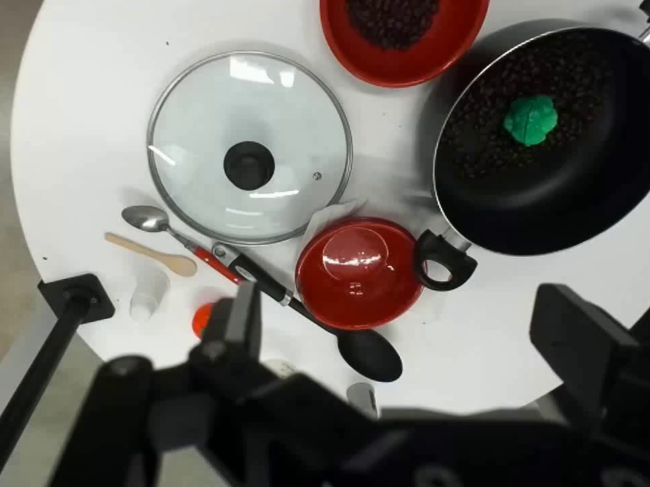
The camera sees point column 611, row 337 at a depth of 13 centimetres.
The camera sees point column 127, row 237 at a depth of 66 centimetres.
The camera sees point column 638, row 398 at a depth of 10 centimetres.
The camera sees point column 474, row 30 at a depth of 51 centimetres.
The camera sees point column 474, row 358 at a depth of 81 centimetres.
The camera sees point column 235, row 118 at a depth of 58 centimetres.
